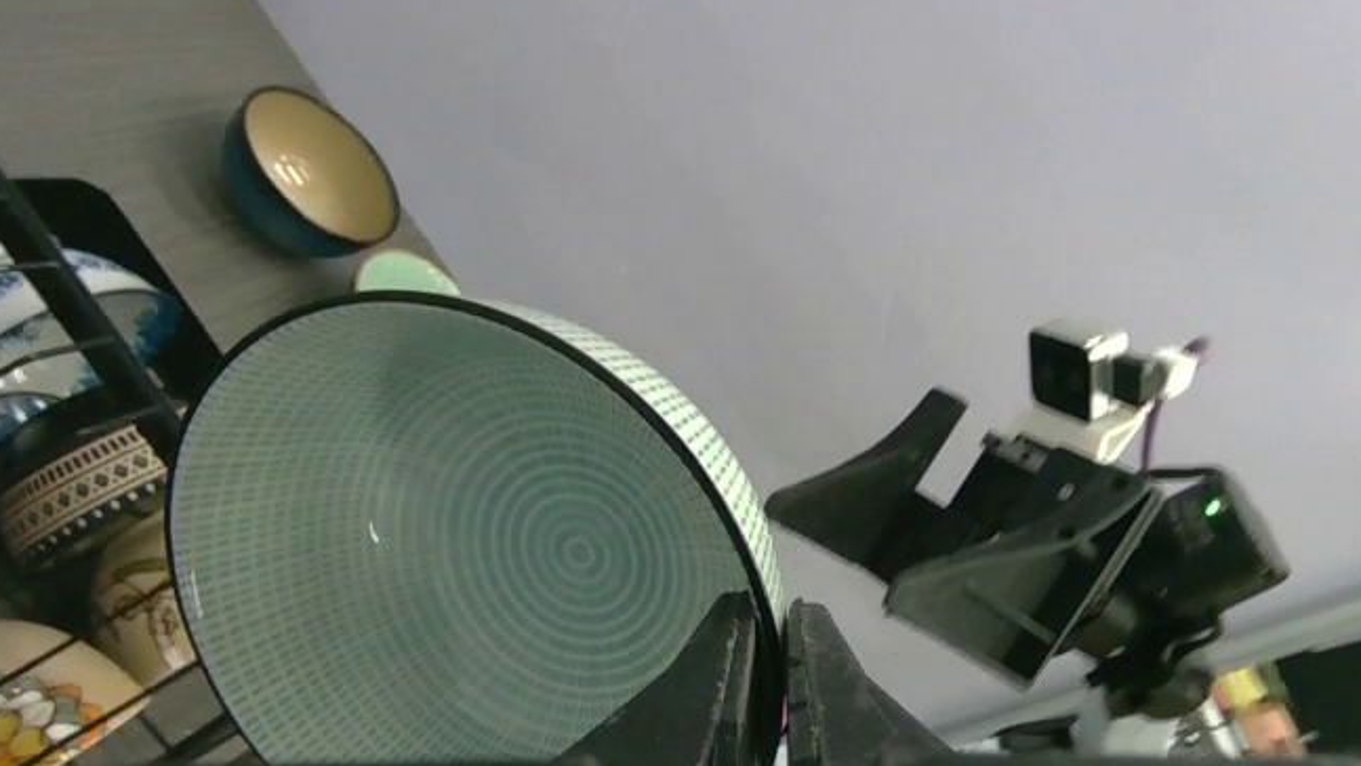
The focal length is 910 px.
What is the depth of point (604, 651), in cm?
18.5
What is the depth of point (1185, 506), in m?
0.43
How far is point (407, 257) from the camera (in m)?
0.67
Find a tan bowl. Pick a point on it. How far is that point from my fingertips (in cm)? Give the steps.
Where the fingertips would meet: at (764, 599), depth ≈ 14.9 cm
Tan bowl: at (139, 632), depth ≈ 39.6 cm
Ahead = object depth - fingertip depth = 39.6 - 14.9 = 24.7 cm
Right of the fingertips ≈ -27.9 cm
Down from the fingertips ≈ 4.5 cm
Total distance = √(ahead² + right² + down²) = √(24.7² + (-27.9)² + 4.5²) = 37.5 cm
